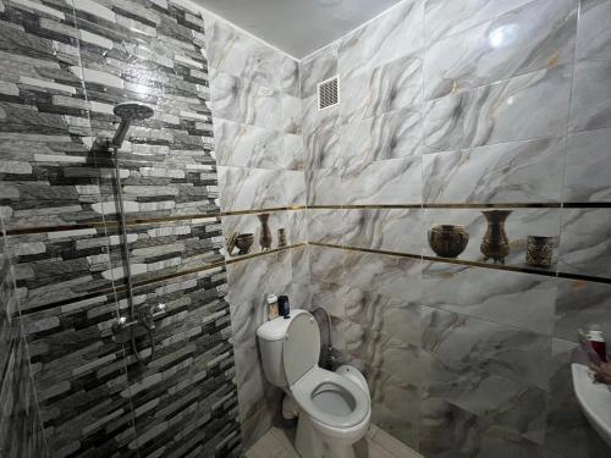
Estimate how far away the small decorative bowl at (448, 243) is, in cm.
115.6
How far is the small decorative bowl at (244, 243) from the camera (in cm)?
142.7
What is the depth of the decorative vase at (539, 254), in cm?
94.0
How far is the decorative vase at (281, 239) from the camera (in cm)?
162.5
